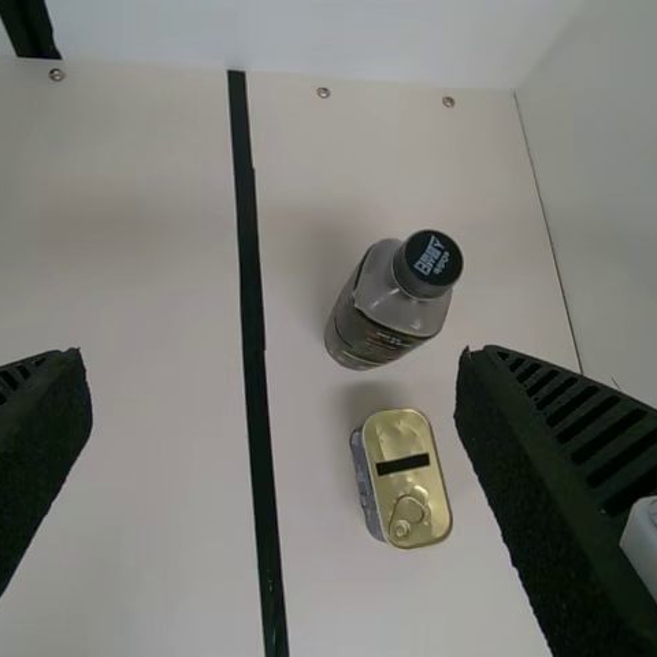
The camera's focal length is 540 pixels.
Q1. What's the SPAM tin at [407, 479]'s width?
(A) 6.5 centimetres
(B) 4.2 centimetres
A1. (A) 6.5 centimetres

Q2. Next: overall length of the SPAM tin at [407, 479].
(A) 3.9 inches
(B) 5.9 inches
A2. (A) 3.9 inches

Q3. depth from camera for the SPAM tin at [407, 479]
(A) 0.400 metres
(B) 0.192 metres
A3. (A) 0.400 metres

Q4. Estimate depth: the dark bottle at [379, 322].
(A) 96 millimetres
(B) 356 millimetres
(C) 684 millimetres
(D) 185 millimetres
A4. (B) 356 millimetres

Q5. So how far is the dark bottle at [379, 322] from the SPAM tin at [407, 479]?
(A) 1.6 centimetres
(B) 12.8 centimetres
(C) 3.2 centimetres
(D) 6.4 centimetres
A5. (B) 12.8 centimetres

